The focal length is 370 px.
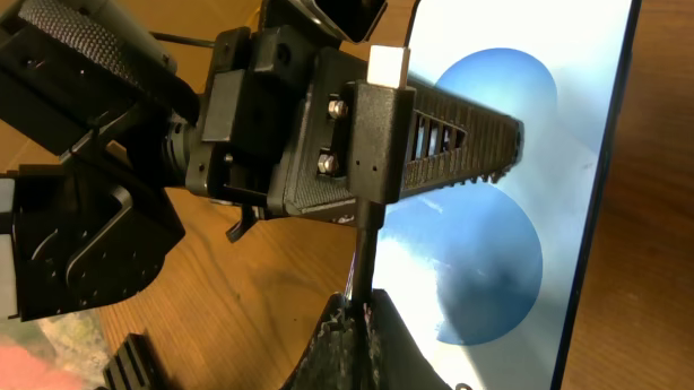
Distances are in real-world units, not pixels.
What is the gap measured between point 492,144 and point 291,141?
0.072 m

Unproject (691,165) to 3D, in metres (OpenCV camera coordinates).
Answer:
(0.246, -0.021, 0.258)

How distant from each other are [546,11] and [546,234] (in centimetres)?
7.5

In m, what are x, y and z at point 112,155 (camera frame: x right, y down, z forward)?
(-0.120, -0.020, 0.187)

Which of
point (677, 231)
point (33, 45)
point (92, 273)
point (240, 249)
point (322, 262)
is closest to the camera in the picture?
point (33, 45)

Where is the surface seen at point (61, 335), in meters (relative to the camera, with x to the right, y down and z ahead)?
(-0.605, 0.297, 0.776)

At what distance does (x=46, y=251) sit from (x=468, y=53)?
0.667 ft

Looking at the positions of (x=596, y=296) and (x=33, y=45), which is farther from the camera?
(x=596, y=296)

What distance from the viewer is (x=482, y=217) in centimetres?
12.8

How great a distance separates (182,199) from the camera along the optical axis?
0.619 m

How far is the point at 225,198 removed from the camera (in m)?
0.135

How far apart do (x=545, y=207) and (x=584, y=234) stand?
0.54 inches

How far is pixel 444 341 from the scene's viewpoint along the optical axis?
0.127m

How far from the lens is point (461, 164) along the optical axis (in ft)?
0.394

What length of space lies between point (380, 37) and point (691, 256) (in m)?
0.432

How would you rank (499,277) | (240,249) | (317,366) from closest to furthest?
(317,366) < (499,277) < (240,249)

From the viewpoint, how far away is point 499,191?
127 mm

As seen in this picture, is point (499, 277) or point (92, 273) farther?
point (92, 273)

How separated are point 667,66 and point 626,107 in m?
0.047

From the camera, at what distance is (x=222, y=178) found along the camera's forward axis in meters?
0.131

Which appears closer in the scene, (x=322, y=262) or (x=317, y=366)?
(x=317, y=366)

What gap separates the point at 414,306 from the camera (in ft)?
0.448

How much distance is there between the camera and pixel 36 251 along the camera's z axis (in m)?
0.166
